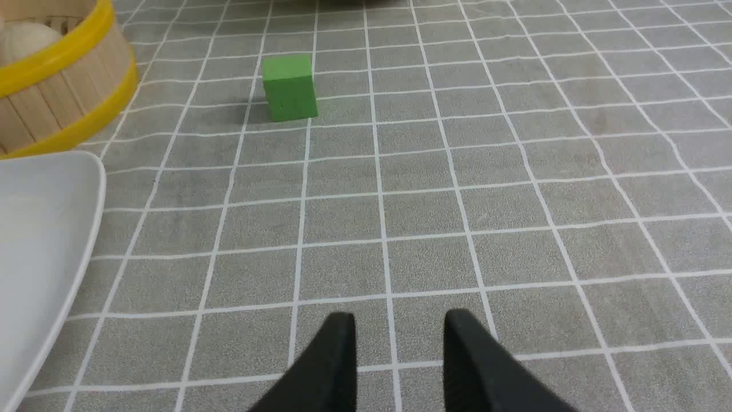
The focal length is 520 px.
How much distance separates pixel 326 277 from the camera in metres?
0.278

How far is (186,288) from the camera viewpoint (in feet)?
0.908

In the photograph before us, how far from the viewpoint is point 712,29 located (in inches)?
17.92

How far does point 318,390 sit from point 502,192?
25.6 cm

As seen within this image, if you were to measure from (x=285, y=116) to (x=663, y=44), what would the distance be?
324 millimetres

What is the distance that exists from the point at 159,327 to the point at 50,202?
0.407ft

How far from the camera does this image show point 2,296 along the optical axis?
270 millimetres

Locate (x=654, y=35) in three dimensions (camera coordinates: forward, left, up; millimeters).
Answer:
(453, -241, 156)

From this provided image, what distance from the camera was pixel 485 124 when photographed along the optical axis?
372 millimetres

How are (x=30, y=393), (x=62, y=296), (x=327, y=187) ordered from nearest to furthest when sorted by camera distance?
(x=30, y=393)
(x=62, y=296)
(x=327, y=187)

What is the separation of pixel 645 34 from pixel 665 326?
0.314 metres

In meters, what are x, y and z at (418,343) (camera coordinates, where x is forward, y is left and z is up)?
(0.246, -0.020, -0.060)

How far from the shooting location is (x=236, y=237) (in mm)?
303

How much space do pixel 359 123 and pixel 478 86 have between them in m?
0.102

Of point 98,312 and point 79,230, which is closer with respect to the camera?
point 98,312

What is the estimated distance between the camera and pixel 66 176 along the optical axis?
0.320 metres

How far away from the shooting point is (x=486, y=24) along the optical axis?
0.486 meters

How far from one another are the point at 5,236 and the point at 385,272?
22.1cm

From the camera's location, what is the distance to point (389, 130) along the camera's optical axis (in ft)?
1.225

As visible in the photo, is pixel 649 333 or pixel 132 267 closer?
pixel 649 333

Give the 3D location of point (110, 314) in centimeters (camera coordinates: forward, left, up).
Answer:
(26.7, 13.7, -5.1)

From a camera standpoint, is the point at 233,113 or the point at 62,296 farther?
the point at 233,113

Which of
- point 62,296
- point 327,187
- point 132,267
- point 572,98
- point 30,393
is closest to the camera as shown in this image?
point 30,393
